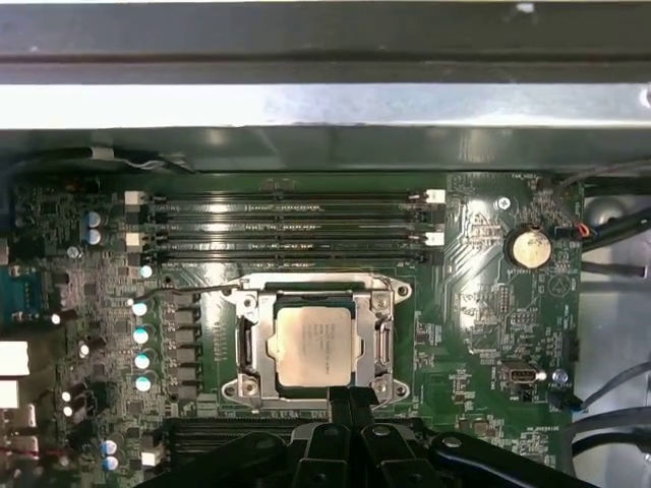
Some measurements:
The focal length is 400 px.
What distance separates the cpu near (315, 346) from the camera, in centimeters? 21.3 centimeters
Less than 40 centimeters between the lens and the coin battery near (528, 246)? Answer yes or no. yes
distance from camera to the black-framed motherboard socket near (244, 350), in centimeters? 21.7 centimeters
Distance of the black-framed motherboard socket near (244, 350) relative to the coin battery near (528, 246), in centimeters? 16.0 centimeters
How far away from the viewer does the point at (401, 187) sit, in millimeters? 212 millimeters
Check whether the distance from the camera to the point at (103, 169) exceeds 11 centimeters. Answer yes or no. yes
